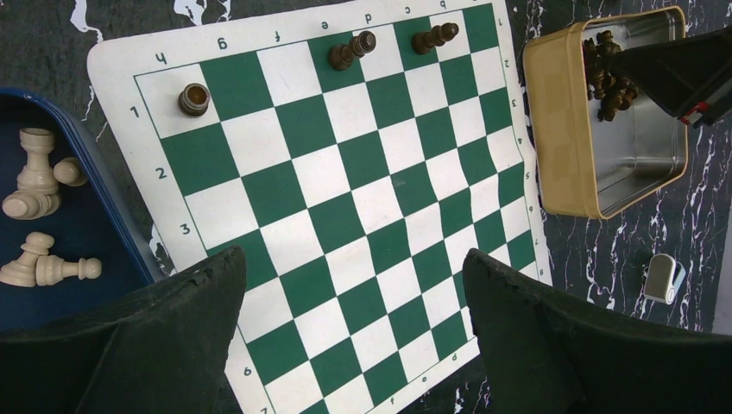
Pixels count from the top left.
camera depth of the pawn @ (54, 269) (cm)	19
gripper advance to level with the blue tray @ (92, 228) (cm)	4
Euclidean distance to the board @ (354, 172) from fingertips (cm)	14
